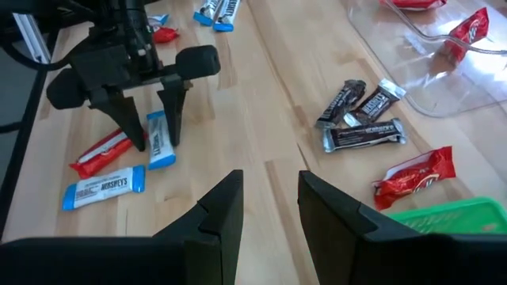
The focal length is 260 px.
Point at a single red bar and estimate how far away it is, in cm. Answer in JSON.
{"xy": [416, 176], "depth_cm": 24.5}
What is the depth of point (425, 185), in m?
0.241
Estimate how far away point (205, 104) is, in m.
0.355
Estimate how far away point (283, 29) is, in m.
0.411
